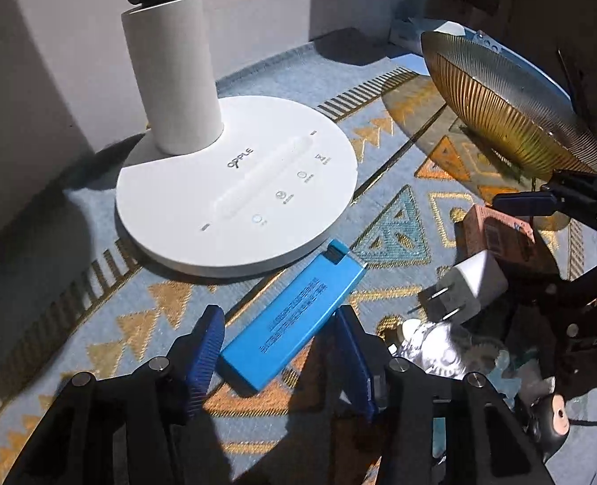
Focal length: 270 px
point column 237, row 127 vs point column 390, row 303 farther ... Point column 237, row 127
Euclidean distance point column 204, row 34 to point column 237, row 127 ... 72 millimetres
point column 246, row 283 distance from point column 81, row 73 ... 185 millimetres
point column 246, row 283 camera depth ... 134 millimetres
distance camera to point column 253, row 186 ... 146 millimetres
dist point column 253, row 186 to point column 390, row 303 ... 96 millimetres
